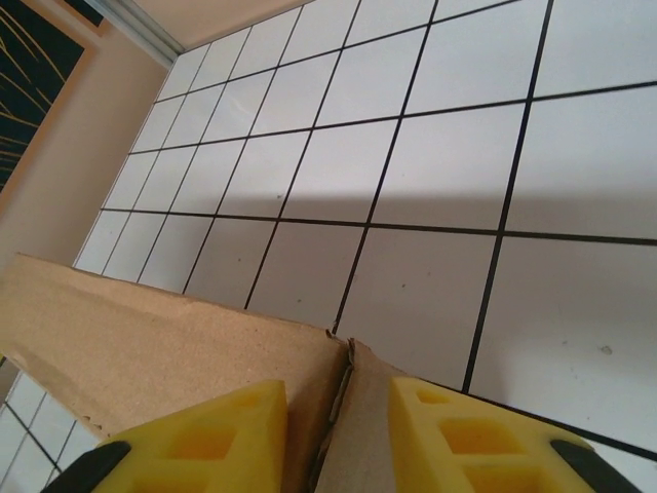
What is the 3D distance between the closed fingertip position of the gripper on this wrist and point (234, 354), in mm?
40

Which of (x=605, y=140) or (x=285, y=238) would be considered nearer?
(x=605, y=140)

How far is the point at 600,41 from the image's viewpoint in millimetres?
262

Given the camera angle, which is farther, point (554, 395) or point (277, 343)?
point (554, 395)

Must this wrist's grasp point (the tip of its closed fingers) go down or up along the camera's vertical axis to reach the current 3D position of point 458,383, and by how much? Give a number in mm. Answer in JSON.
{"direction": "down", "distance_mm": 41}

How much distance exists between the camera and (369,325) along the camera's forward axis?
0.279 m

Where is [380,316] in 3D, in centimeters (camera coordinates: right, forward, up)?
(3.6, 27.7, -4.5)

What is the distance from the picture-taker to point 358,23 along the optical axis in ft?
1.400

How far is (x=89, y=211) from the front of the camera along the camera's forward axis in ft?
2.180

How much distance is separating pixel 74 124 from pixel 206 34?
0.267 meters

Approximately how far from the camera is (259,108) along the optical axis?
0.477 meters

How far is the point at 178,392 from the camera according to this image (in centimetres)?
12.9

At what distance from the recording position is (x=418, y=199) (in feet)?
0.971

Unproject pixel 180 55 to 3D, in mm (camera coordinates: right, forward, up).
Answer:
(-257, 697, 337)

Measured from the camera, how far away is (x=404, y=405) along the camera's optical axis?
0.247ft

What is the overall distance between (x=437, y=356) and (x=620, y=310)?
0.097 metres

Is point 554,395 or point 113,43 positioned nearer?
point 554,395

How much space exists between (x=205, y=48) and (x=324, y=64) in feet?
1.015

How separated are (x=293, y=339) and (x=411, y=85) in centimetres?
30.0

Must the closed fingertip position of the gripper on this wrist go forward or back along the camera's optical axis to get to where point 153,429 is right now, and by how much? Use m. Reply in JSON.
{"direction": "back", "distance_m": 0.025}

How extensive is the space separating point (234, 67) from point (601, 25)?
43.8cm

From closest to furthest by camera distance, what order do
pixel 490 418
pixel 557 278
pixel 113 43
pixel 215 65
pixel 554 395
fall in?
pixel 490 418
pixel 554 395
pixel 557 278
pixel 215 65
pixel 113 43

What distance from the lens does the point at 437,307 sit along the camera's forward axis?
256 mm

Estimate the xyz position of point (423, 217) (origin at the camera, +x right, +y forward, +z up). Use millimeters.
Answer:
(68, 288, 24)

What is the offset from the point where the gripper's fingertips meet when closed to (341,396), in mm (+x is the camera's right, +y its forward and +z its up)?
(1, 3, 0)

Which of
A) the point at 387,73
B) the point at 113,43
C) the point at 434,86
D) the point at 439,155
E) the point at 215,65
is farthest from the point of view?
the point at 113,43
